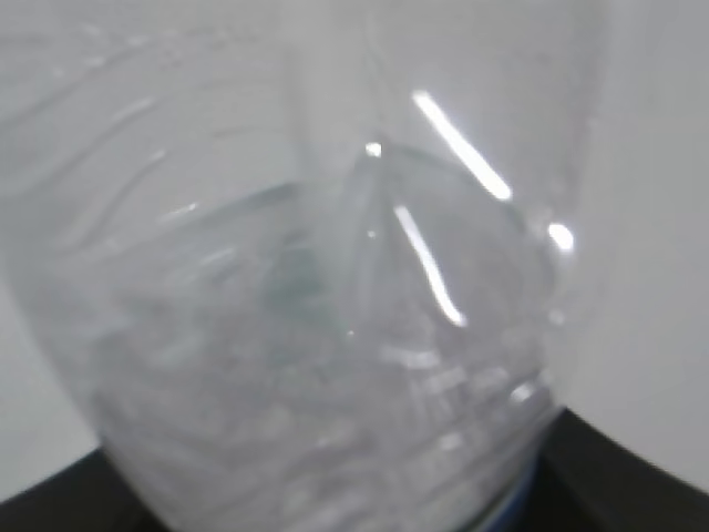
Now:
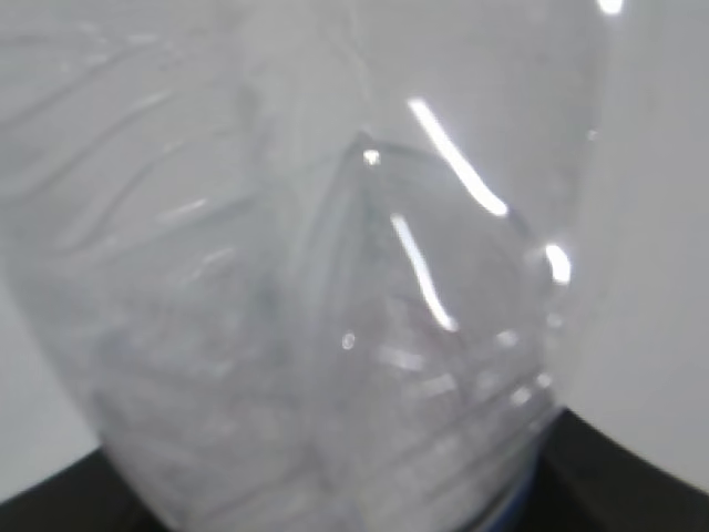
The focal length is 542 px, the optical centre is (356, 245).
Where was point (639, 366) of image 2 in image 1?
[657, 353]
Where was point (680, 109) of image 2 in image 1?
[689, 91]
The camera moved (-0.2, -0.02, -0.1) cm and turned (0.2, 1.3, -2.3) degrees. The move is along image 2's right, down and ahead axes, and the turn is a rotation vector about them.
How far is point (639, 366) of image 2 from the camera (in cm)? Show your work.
Match in image 1: (657, 353)
Lens distortion: small
Corrected for the turn = (657, 353) rotated by (-0.2, -1.3, 2.3) degrees = (637, 365)
Disparity in x = 637 − 639 = -2 px, too small to triangulate
Depth ≈ 25.0 cm
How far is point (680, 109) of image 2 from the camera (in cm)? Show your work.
Match in image 1: (689, 91)
Lens distortion: small
Corrected for the turn = (689, 91) rotated by (-0.2, -1.3, 2.3) degrees = (678, 108)
Disparity in x = 678 − 680 = -2 px, too small to triangulate
Depth ≈ 29.8 cm
